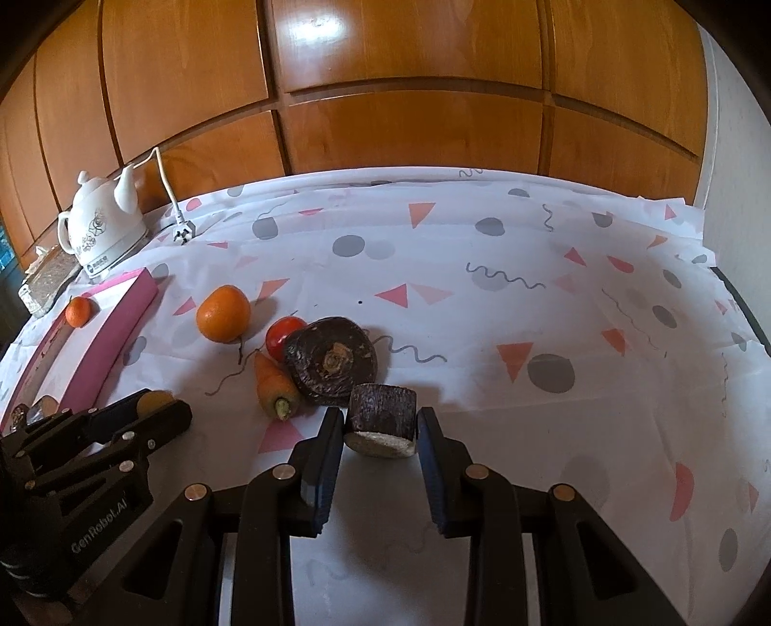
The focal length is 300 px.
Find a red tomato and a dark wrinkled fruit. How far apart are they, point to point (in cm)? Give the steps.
Red tomato: pixel (282, 327), depth ≈ 16.4 cm
Dark wrinkled fruit: pixel (330, 355), depth ≈ 14.5 cm
Difference in the image plane ≈ 3.5 cm
Depth difference = 16.4 - 14.5 = 1.9 cm
Distance = sqrt(difference in the image plane^2 + depth difference^2) = sqrt(3.5^2 + 1.9^2) = 4.0 cm
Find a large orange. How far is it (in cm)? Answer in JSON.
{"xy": [223, 314], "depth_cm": 17.2}
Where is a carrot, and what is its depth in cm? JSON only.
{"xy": [279, 398], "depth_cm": 13.4}
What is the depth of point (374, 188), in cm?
35.5
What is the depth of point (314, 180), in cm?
37.5
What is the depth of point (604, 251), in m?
0.237
